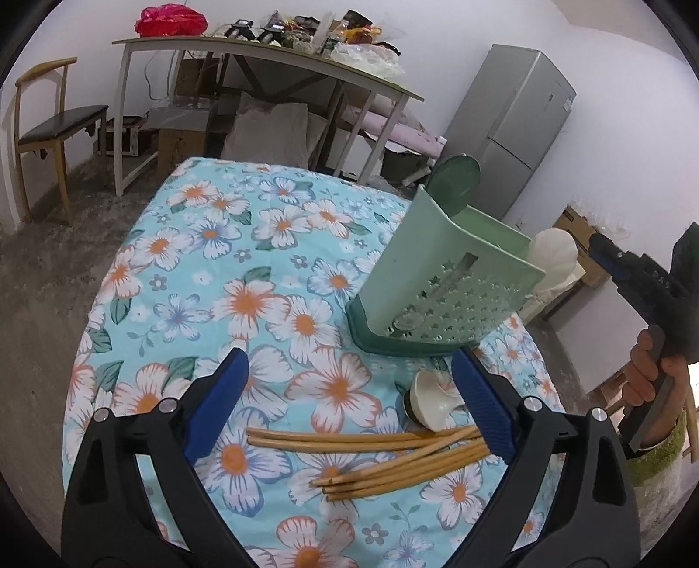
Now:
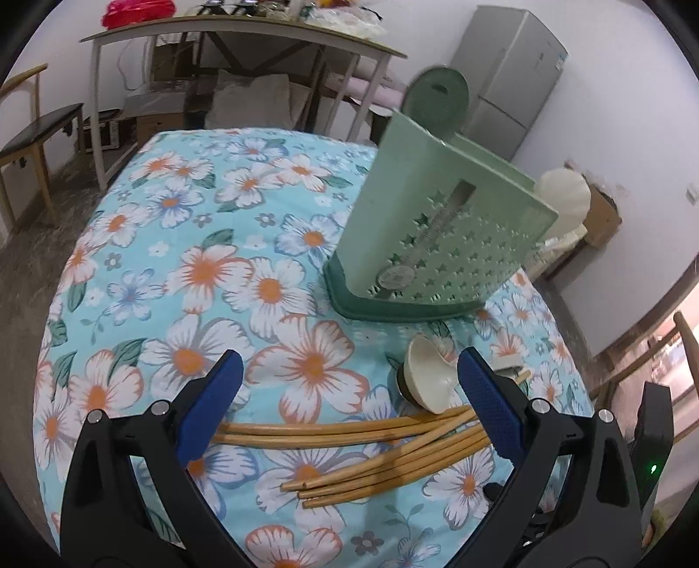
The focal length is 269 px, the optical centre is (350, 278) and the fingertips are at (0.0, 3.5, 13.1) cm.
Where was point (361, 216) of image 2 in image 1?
[384, 271]
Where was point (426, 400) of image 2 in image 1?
[427, 419]
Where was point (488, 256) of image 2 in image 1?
[484, 307]
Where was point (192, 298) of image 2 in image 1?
[237, 325]
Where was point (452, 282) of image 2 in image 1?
[453, 326]
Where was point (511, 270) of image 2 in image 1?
[504, 316]
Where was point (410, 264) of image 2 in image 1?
[421, 312]
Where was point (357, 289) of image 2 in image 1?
[376, 328]
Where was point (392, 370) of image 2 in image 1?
[400, 396]
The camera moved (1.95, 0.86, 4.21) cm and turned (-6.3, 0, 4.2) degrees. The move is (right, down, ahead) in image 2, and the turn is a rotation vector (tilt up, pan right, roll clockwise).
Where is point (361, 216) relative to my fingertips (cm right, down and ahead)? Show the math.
In image 1: (384, 271)
Lens distortion: small
With the camera's turn undone = (384, 271) rotated by (6.3, 0, -4.2) degrees = (383, 239)
Shift in y = 239 - 216 = 23 px
Pixels from centre = 239 - 278 = -39 px
Depth = (focal length * move down - pixels from centre * move ahead) / shift = (269 * 0.86 - (-39) * 4.21) / 23 = (231.34 - (-164.19)) / 23 = 395.53 / 23 = 17.2 cm
Right of the camera = (x - centre x) * depth / focal length = (361 - 350) * 17.2 / 269 = 0.7 cm
Down from the camera = (y - centre y) * depth / focal length = (216 - 278) * 17.2 / 269 = -4.0 cm
From the fingertips = (right, down, depth) - fingertips = (0.7, -4.0, 17.2) - (0.0, 3.5, 13.1) = (0.7, -7.5, 4.1) cm
Between the fingers? no
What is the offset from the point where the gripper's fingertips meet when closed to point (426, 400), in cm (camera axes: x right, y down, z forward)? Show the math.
In image 1: (427, 419)
Lens distortion: too large to triangulate
Depth by eye ≈ 15.7 cm
Right of the camera ≈ 4.9 cm
Down from the camera ≈ 7.9 cm
From the fingertips = (right, down, depth) - fingertips = (4.9, 7.9, 15.7) - (0.0, 3.5, 13.1) = (4.9, 4.4, 2.6) cm
Between the fingers? no
